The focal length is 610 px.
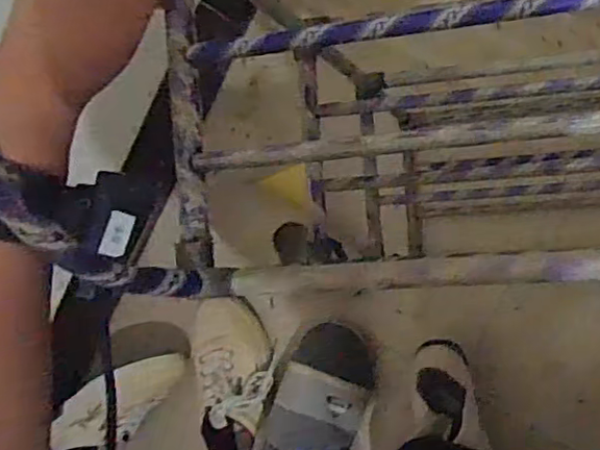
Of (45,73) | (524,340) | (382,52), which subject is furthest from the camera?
(382,52)

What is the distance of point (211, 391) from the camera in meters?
0.840

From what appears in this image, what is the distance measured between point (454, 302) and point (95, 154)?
1.816 feet

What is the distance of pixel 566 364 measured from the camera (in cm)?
74.6

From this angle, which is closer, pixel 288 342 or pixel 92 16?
pixel 92 16

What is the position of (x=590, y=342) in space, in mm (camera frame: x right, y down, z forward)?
(379, 155, 736)

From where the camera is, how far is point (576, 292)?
74.9cm

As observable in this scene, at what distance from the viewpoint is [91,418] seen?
832 mm

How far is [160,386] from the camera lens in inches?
34.98

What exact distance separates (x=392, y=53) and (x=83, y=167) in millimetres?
579

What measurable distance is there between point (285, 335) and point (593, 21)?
607 millimetres

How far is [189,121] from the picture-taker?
38.3cm

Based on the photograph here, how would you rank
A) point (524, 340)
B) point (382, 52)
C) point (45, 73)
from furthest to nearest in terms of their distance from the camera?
point (382, 52)
point (524, 340)
point (45, 73)

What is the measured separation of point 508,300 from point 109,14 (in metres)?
0.596

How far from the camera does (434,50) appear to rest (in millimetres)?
850

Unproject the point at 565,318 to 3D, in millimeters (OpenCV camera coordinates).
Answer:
(350, 124, 753)

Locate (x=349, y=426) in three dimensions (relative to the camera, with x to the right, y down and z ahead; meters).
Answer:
(0.067, 0.269, 0.807)

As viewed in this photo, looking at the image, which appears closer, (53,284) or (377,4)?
(53,284)

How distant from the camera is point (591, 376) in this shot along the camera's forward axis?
2.401 ft

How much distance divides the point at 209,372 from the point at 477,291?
375 millimetres

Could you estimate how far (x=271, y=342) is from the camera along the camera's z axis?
882 mm

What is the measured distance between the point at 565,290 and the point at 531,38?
1.105 feet
